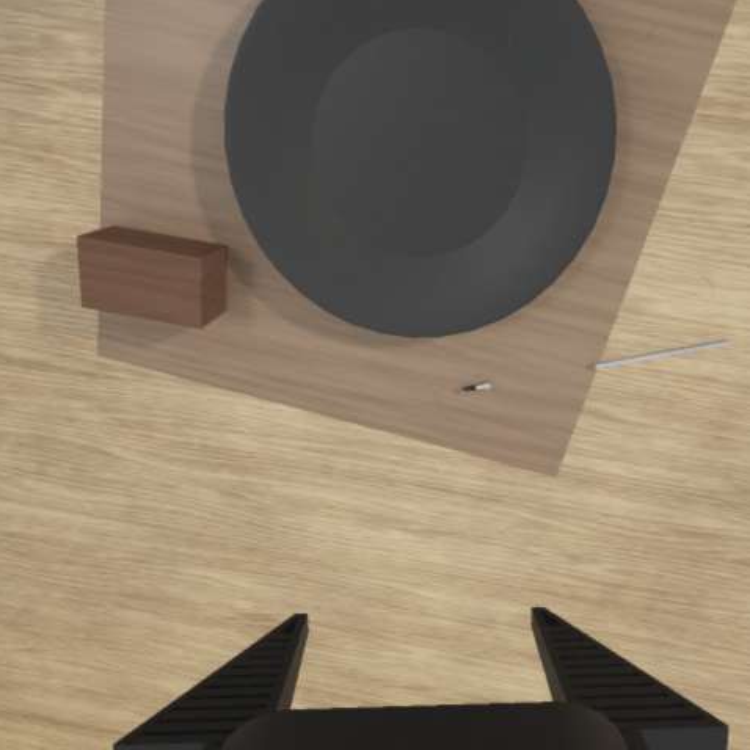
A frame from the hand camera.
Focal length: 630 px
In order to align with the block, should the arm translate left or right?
Left.
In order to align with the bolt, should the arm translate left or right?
Right.
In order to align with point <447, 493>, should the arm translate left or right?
Right.
